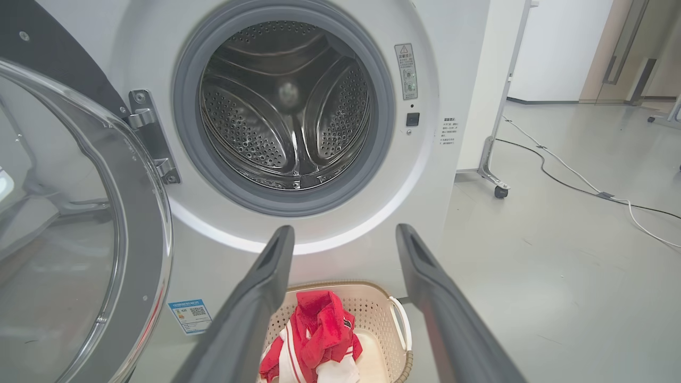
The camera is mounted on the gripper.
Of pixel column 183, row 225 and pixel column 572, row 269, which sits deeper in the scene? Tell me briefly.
Pixel column 572, row 269 lies farther out.
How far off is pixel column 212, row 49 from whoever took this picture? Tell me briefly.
I'd estimate 300mm.
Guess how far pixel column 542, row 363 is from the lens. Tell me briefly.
Approximately 481mm.
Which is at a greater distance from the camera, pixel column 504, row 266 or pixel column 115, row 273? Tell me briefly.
Pixel column 504, row 266 sits farther back.
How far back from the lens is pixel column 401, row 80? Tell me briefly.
Roughly 360mm.
